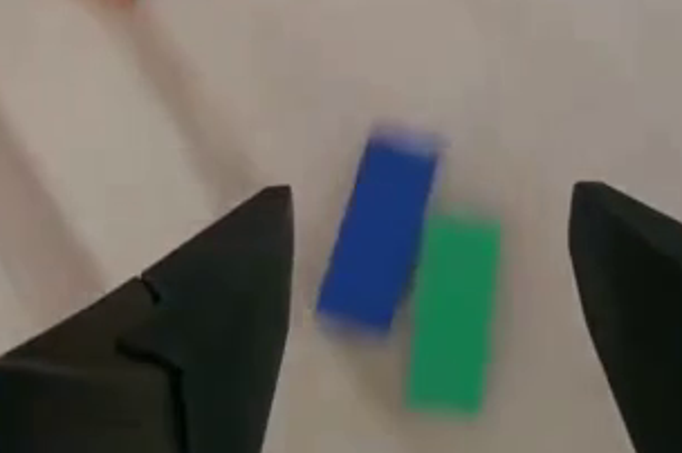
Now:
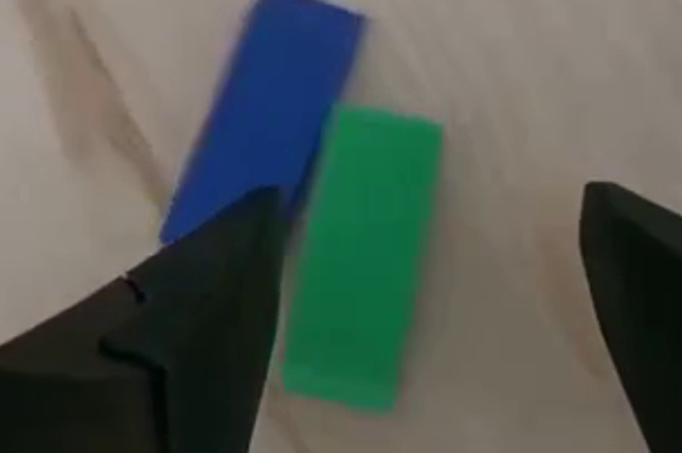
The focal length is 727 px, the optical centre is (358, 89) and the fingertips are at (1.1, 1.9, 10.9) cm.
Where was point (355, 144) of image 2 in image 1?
[439, 242]
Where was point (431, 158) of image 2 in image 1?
[495, 253]
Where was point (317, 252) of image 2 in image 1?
[420, 321]
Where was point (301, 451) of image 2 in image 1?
[409, 450]
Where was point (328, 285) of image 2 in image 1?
[429, 340]
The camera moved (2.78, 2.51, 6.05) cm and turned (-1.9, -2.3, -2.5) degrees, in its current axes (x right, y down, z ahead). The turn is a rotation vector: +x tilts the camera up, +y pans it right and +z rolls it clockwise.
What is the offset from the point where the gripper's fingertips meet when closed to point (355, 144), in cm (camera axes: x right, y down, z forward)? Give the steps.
Match in image 1: (439, 242)
Lens distortion: small
With the camera's turn undone = (439, 242) rotated by (1.9, 2.3, 2.5) degrees = (462, 222)
Shift in x = 462 - 355 = 107 px
Pixels from centre = 462 - 358 = 104 px
Depth = (focal length * move right - pixels from centre * move ahead) / shift = (727 * 2.78 - 104 * 6.05) / 107 = (2021.06 - 629.2) / 107 = 1391.86 / 107 = 13.0 cm
Right of the camera = (x - centre x) * depth / focal length = (355 - 358) * 13.0 / 727 = -0.1 cm
Down from the camera = (y - centre y) * depth / focal length = (144 - 89) * 13.0 / 727 = 1.0 cm
From the fingertips = (right, down, depth) - fingertips = (-0.1, 1.0, 13.0) - (1.1, 1.9, 10.9) = (-1.2, -0.9, 2.1) cm
Would closing now pinch that exact spot? no
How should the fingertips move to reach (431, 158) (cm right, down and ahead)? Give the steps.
Match in image 1: (495, 253)
Lens distortion: small
With the camera's turn undone = (495, 253) rotated by (1.9, 2.3, 2.5) degrees = (518, 236)
Shift in x = 518 - 431 = 87 px
Pixels from centre = 518 - 358 = 160 px
Depth = (focal length * move right - pixels from centre * move ahead) / shift = (727 * 2.78 - 160 * 6.05) / 87 = (2021.06 - 968) / 87 = 1053.06 / 87 = 12.1 cm
Right of the camera = (x - centre x) * depth / focal length = (431 - 358) * 12.1 / 727 = 1.2 cm
Down from the camera = (y - centre y) * depth / focal length = (158 - 89) * 12.1 / 727 = 1.1 cm
From the fingertips = (right, down, depth) - fingertips = (1.2, 1.1, 12.1) - (1.1, 1.9, 10.9) = (0.1, -0.8, 1.2) cm
Would closing now pinch that exact spot? maybe
